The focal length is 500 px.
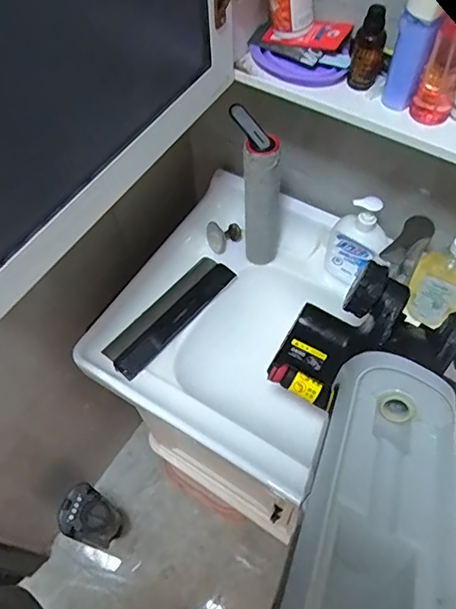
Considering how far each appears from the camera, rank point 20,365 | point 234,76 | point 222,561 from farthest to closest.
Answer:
point 222,561 > point 20,365 > point 234,76

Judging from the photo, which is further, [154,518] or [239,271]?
[154,518]

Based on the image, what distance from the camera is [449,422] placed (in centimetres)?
53.8

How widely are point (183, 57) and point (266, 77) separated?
0.443ft

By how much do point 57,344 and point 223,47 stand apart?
1.898ft

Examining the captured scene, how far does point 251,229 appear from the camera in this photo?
88.2 cm

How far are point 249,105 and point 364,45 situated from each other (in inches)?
9.44

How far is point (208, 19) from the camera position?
56.7cm

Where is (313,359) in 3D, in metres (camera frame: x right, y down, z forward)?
(0.118, 0.076, 0.688)

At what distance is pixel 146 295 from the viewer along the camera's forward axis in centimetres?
90.6

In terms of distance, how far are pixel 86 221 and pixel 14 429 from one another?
0.570 metres

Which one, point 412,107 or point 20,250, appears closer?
point 20,250

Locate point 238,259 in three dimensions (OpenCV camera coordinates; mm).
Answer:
(20, -88, 967)

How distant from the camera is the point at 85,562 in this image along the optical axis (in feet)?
4.591

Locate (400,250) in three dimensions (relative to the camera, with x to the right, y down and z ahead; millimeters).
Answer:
(249, -78, 717)

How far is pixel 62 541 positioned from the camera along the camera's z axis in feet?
4.675

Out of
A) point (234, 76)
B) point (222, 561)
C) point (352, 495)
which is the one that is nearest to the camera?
point (352, 495)

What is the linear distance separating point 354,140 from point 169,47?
16.11 inches

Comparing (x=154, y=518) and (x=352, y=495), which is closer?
(x=352, y=495)

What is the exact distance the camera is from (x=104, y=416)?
1.185m

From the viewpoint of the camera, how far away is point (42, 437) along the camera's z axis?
1002 millimetres

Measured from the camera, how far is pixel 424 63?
0.567 meters

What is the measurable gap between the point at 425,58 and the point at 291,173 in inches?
13.50
